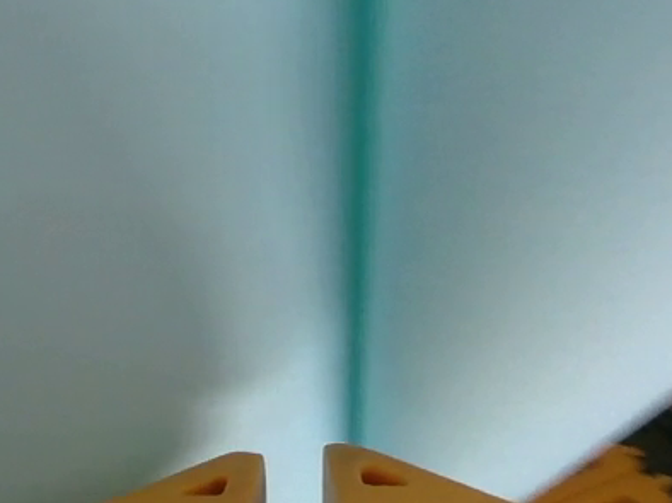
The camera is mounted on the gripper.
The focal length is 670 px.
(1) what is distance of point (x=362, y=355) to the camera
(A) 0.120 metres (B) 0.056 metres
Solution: A
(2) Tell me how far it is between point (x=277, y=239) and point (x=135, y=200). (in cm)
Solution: 2.5 centimetres.
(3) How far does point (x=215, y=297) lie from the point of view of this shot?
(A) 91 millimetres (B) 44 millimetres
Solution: A
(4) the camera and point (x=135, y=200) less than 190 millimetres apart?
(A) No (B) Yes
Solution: B
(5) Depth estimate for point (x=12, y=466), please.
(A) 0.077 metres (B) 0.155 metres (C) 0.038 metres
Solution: A
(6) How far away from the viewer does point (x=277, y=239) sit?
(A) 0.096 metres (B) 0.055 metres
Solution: A
